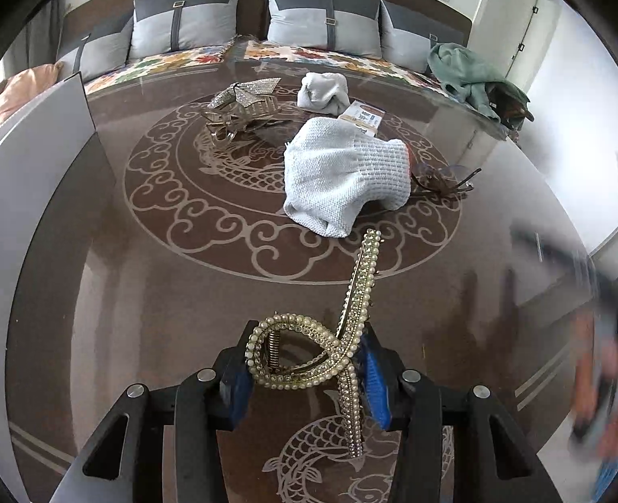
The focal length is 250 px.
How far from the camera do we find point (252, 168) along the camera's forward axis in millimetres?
196

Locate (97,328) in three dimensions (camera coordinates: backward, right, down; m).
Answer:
(-0.105, -0.130, 0.045)

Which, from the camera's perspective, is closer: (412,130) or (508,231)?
(508,231)

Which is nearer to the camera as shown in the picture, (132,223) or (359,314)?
(359,314)

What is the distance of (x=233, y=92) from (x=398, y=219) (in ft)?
0.603

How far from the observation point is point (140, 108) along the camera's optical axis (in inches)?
9.98

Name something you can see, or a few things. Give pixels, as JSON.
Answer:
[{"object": "pearl hair clip", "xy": [312, 356]}]

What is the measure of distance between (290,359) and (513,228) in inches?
11.67

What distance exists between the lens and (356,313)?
3.77 inches

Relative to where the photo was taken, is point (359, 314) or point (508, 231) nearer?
point (359, 314)

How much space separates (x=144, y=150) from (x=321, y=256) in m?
0.210

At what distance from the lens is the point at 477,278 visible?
0.172 metres

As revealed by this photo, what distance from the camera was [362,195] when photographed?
0.493ft

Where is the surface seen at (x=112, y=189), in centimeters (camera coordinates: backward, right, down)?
(-16.4, -17.4, -5.8)

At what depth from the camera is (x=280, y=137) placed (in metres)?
0.230

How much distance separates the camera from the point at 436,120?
358 millimetres

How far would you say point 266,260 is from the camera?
0.150 m

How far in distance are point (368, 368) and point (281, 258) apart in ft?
0.287
